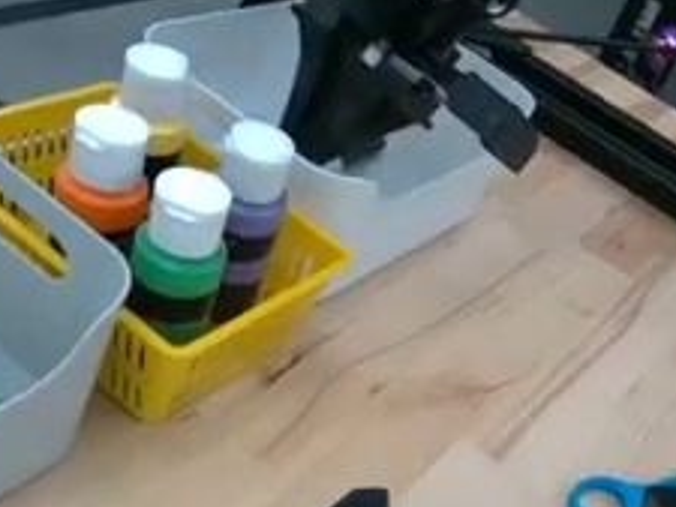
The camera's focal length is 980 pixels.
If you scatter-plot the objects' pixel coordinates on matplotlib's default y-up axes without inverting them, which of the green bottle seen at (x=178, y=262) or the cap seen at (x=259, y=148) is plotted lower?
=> the cap
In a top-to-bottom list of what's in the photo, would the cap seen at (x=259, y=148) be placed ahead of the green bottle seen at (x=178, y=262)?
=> yes
